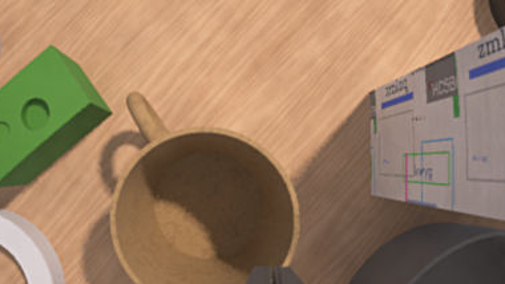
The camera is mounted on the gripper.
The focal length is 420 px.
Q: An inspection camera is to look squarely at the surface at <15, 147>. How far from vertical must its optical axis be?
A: ~0 degrees
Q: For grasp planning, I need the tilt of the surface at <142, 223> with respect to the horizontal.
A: ~84 degrees
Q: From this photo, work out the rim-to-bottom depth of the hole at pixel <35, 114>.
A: ~0.8 centimetres
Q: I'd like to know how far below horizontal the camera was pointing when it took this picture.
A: ~84 degrees
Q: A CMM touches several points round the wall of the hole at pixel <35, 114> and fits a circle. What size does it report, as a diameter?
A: ~2.1 centimetres
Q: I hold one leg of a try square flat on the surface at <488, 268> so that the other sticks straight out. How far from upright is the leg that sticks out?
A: ~0 degrees
